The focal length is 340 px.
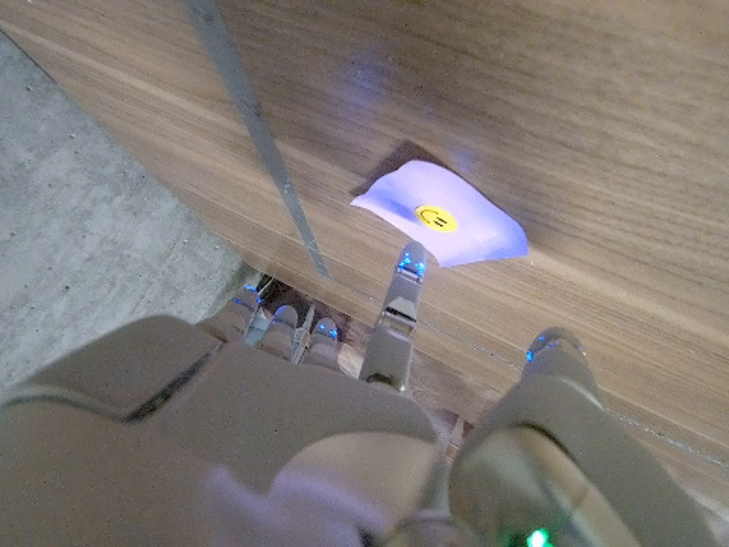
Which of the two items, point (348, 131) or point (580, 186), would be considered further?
point (348, 131)

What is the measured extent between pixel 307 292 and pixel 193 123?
455mm

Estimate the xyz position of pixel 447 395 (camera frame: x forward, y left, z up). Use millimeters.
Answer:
(630, -155, -213)

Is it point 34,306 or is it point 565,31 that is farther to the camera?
point 34,306

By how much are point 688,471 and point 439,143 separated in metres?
0.65

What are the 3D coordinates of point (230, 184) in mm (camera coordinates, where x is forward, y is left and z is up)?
(304, 122, 74)

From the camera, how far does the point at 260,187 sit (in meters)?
0.28

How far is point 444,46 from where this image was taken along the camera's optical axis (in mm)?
102

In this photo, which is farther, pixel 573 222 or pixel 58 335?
pixel 58 335

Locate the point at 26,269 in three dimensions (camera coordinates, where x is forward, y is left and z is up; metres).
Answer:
(0.326, 0.335, 0.003)

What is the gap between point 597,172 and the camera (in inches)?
4.56

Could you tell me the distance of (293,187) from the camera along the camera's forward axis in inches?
9.61

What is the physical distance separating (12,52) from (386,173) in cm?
31.4

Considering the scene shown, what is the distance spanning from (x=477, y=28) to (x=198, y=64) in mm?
136

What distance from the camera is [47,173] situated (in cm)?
31.2

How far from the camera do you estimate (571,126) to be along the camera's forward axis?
0.11 m

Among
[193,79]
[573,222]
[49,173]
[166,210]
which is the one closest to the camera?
[573,222]

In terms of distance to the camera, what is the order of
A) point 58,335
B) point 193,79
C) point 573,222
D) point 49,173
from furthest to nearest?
point 58,335 > point 49,173 > point 193,79 > point 573,222

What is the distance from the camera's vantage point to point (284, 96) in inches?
6.17

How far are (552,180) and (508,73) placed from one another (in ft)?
0.15

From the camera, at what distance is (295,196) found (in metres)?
0.26

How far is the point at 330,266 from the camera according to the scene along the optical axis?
0.40 metres

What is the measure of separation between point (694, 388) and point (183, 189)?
1.637 feet
